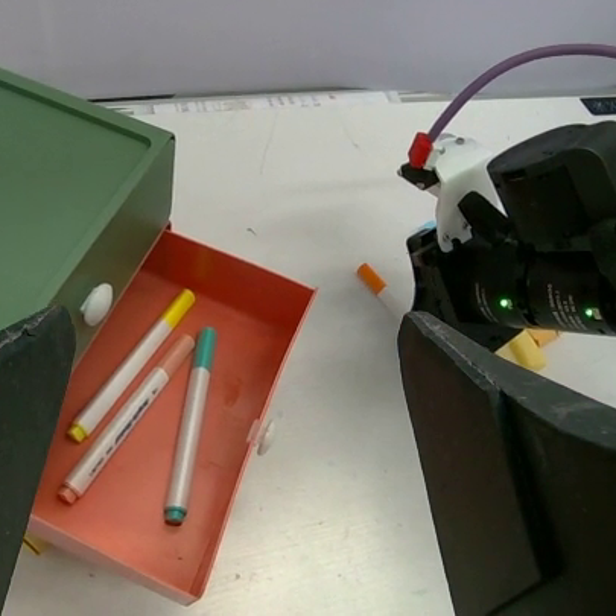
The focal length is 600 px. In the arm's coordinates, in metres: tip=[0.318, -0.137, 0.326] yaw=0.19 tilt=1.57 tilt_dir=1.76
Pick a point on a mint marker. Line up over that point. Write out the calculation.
Mint marker: at (190, 429)
Spot straight below the gripper: (178, 549)
Error right in the image ≈ 0.001 m
Error up in the image ≈ 0.062 m
Image right, in the arm's axes = (cos(yaw), sin(yaw)) = (cos(0.19), sin(0.19)) = (0.982, 0.189)
Image up, in the arm's axes = (-sin(yaw), cos(yaw)) = (-0.189, 0.982)
Move = error right × image right + error up × image up = 0.001 × (0.982, 0.189) + 0.062 × (-0.189, 0.982) = (-0.011, 0.061) m
New position = tip + move = (0.318, -0.137) + (-0.011, 0.061) = (0.307, -0.076) m
Length of the move = √((-0.011)² + 0.061²) = 0.062 m
Lined up already (within 0.02 m)? 0.062 ≥ 0.02, so no
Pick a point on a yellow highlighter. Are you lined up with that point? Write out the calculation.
Yellow highlighter: at (88, 419)
Spot straight below the gripper: (178, 549)
Error right in the image ≈ -0.060 m
Error up in the image ≈ 0.064 m
Image right, in the arm's axes = (cos(yaw), sin(yaw)) = (cos(0.19), sin(0.19)) = (0.982, 0.189)
Image up, in the arm's axes = (-sin(yaw), cos(yaw)) = (-0.189, 0.982)
Move = error right × image right + error up × image up = -0.060 × (0.982, 0.189) + 0.064 × (-0.189, 0.982) = (-0.071, 0.052) m
New position = tip + move = (0.318, -0.137) + (-0.071, 0.052) = (0.247, -0.085) m
Length of the move = √((-0.071)² + 0.052²) = 0.088 m
Lined up (within 0.02 m)? 0.088 ≥ 0.02, so no
